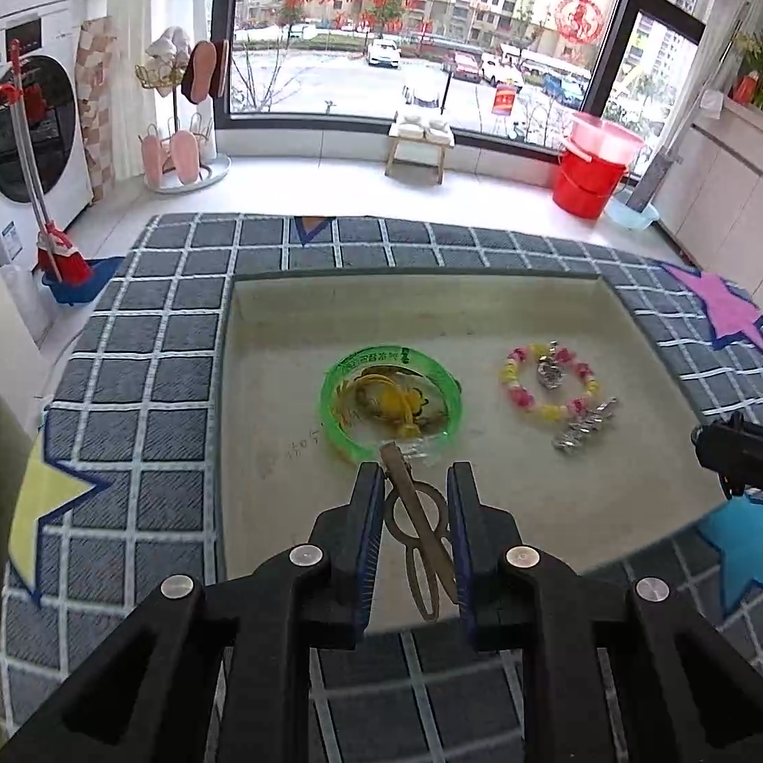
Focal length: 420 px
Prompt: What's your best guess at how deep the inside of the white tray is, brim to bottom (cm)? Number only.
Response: 2.2

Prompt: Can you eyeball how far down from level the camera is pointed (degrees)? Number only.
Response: 51

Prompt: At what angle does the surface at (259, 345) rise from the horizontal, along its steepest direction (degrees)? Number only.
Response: 2

